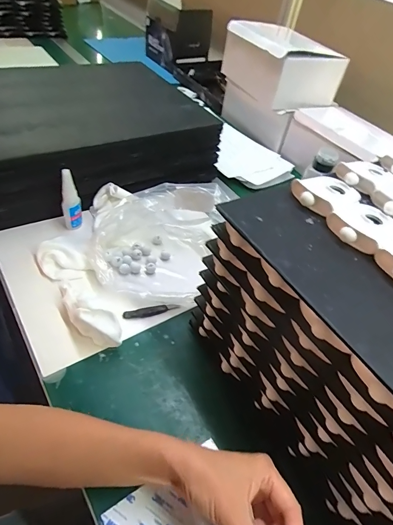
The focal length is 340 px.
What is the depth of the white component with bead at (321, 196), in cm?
37.6
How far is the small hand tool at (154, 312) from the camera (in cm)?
50.2
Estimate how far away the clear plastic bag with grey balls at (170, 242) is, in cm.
54.8
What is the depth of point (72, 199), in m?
0.551
